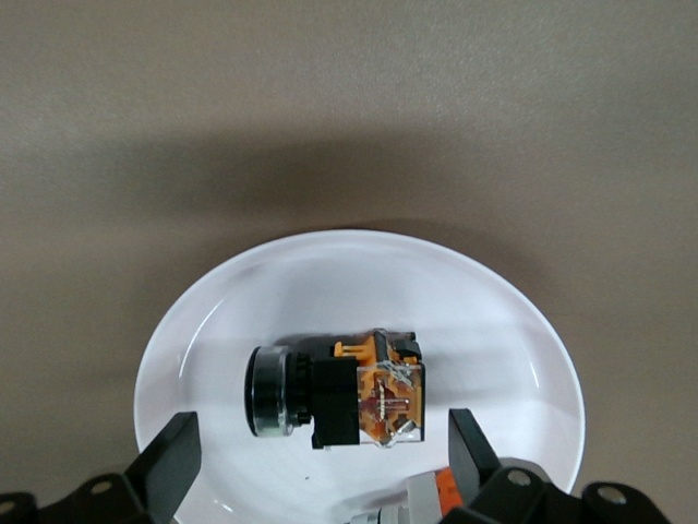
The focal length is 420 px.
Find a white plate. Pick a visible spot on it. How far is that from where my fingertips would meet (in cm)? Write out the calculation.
Where the fingertips would meet: at (323, 417), depth ~ 16.4 cm
White plate: at (497, 362), depth ~ 17.5 cm
Ahead = object depth - fingertip depth = 17.5 - 16.4 = 1.1 cm
Right of the fingertips ~ 7.2 cm
Down from the fingertips ~ -1.9 cm
Distance = sqrt(ahead**2 + right**2 + down**2) = sqrt(1.1**2 + 7.2**2 + (-1.9)**2) = 7.5 cm
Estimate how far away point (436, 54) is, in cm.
14.5
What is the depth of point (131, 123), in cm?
15.7
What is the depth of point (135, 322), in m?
0.18
